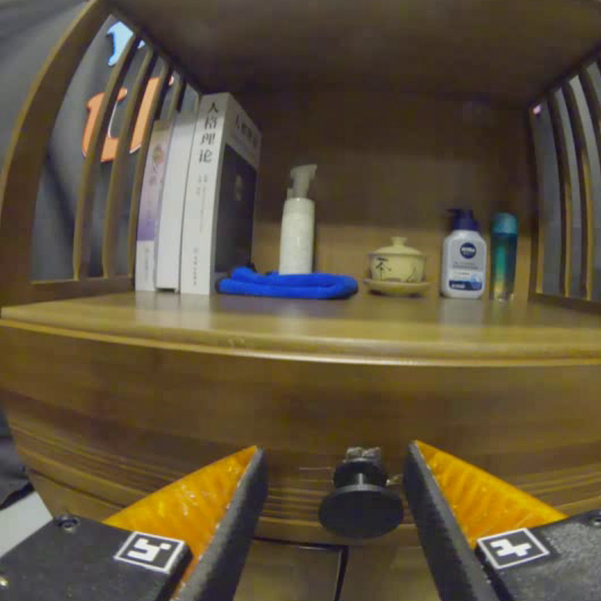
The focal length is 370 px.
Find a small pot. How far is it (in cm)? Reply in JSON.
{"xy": [395, 262], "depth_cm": 43.9}
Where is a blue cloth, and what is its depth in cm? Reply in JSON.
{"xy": [313, 285], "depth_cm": 37.9}
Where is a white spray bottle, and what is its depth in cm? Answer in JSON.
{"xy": [298, 211], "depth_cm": 46.8}
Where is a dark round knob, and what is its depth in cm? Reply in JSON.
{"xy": [358, 511], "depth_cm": 12.5}
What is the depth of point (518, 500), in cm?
9.0
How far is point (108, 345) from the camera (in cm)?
16.6
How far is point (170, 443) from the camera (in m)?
0.17
